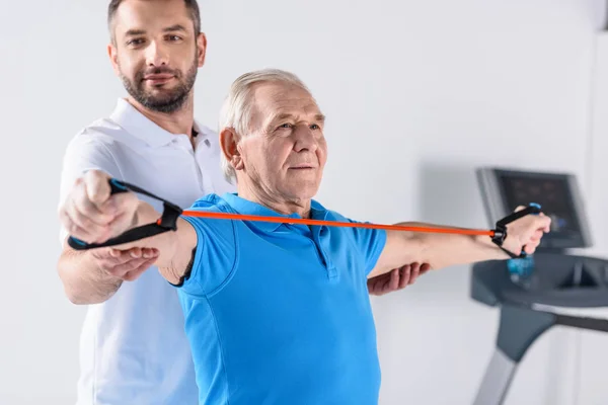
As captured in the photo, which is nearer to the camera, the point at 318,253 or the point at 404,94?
the point at 318,253

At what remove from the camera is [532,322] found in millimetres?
2898

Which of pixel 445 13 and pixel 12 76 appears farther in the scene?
pixel 445 13

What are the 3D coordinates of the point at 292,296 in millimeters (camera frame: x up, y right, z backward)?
(-196, -24, -1489)

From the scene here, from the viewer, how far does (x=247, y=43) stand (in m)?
2.74

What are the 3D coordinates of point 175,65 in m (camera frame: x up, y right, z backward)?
(0.35, -0.33, -1.82)

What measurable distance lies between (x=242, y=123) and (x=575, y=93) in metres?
2.83

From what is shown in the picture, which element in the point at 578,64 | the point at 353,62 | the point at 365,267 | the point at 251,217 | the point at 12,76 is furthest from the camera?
the point at 578,64

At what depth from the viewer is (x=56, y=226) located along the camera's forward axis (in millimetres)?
2377

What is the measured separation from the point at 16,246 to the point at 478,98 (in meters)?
2.29

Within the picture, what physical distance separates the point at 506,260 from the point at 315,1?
1405 mm

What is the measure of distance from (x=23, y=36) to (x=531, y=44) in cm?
257

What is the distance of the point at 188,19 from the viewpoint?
1857mm

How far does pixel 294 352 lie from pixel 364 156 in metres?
1.78

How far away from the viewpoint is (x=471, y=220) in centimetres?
364

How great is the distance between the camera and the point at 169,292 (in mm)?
1712

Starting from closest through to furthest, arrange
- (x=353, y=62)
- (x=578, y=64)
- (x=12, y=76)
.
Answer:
(x=12, y=76) < (x=353, y=62) < (x=578, y=64)

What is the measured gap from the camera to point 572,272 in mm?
3344

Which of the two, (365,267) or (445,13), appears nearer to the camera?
(365,267)

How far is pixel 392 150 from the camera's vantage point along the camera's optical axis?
3.26 m

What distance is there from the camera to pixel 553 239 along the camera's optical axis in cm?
329

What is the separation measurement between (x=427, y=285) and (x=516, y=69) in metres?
1.22

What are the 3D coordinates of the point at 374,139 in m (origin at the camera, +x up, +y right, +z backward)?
(0.28, 0.31, -3.17)
